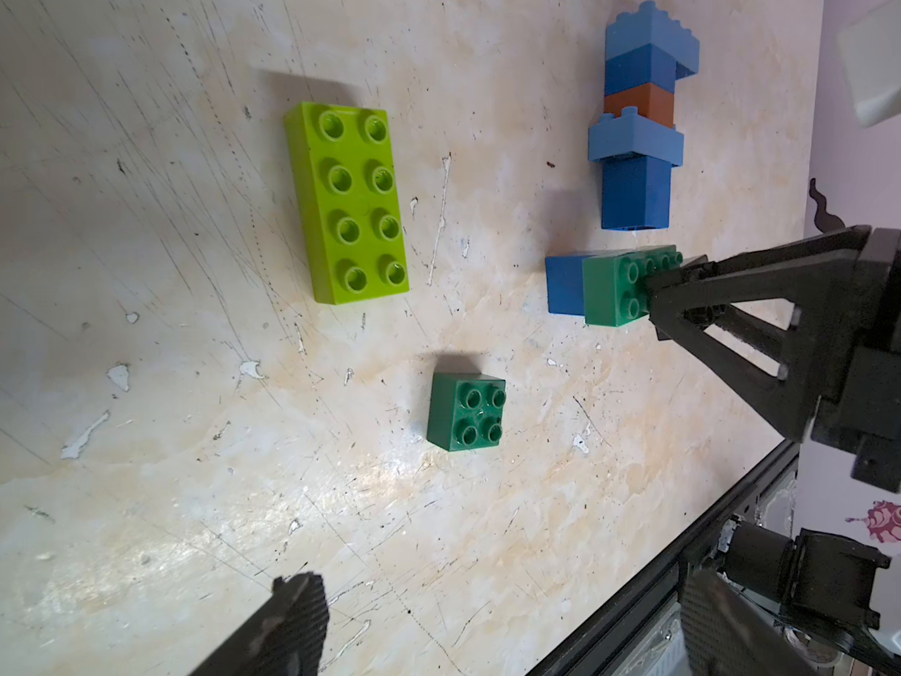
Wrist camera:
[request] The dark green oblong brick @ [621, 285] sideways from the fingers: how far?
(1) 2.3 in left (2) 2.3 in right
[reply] 2
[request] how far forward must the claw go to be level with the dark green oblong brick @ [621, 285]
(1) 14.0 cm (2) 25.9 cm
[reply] 1
